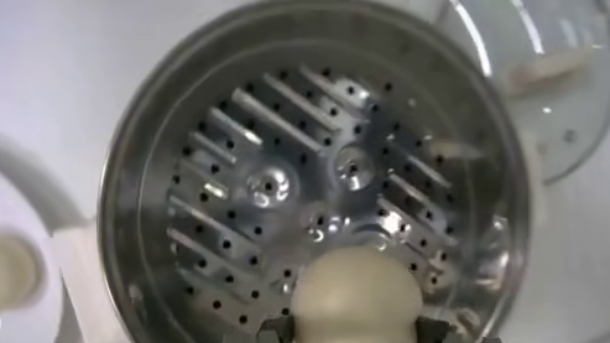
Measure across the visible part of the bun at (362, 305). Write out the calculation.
Physical size ≈ 7.5 cm
Endpoints: (292, 305), (422, 305)
Size in pixels = 422 - 292 = 130 px
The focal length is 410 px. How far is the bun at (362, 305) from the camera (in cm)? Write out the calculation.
Distance = focal length * physical size / size in pixels = 410 * 7.5 / 130 = 23.7 cm
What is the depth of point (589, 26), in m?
0.537
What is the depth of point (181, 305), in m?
0.318
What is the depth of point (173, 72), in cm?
24.4
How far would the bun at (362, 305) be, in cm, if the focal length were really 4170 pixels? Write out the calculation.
Distance = focal length * physical size / size in pixels = 4170 * 7.5 / 130 = 240.6 cm
